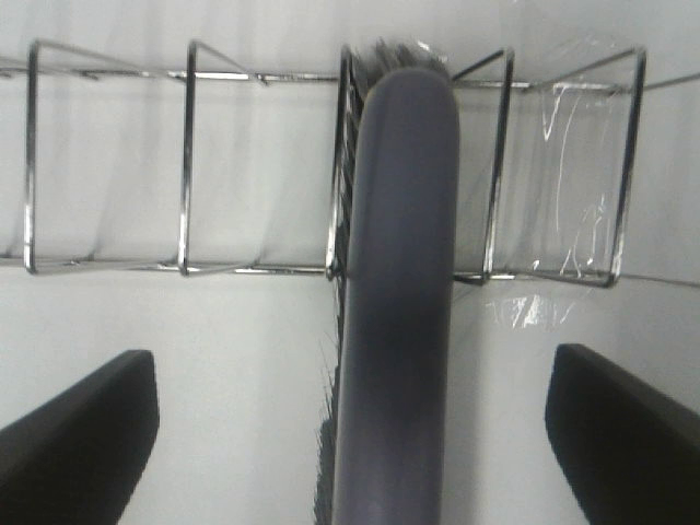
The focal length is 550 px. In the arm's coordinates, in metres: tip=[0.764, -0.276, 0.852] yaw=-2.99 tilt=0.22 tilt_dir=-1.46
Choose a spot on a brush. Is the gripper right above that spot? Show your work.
Brush: at (394, 275)
Spot straight below the gripper: (348, 354)
Gap right in the image: about 0.012 m
Gap up in the image: about 0.020 m
Image right, in the arm's axes = (cos(yaw), sin(yaw)) = (cos(-2.99), sin(-2.99)) = (-0.989, -0.151)
Image up, in the arm's axes = (-sin(yaw), cos(yaw)) = (0.151, -0.989)
Move = gap right * image right + gap up * image up = 0.012 * (-0.989, -0.151) + 0.020 * (0.151, -0.989) = (-0.009, -0.022) m
Target = tip + move = (0.764, -0.276) + (-0.009, -0.022) = (0.755, -0.298) m
Distance to move = sqrt((-0.009)^2 + (-0.022)^2) = 0.024 m
Lined up (within 0.02 m)? 0.024 >= 0.02, so no
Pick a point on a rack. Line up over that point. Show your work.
Rack: at (187, 153)
Spot straight below the gripper: (348, 354)
Gap right in the image: about -0.069 m
Gap up in the image: about 0.051 m
Image right, in the arm's axes = (cos(yaw), sin(yaw)) = (cos(-2.99), sin(-2.99)) = (-0.989, -0.151)
Image up, in the arm's axes = (-sin(yaw), cos(yaw)) = (0.151, -0.989)
Move = gap right * image right + gap up * image up = -0.069 * (-0.989, -0.151) + 0.051 * (0.151, -0.989) = (0.076, -0.040) m
Target = tip + move = (0.764, -0.276) + (0.076, -0.040) = (0.840, -0.316) m
Distance to move = sqrt(0.076^2 + (-0.040)^2) = 0.086 m
Lined up already (within 0.02 m)? 0.086 >= 0.02, so no
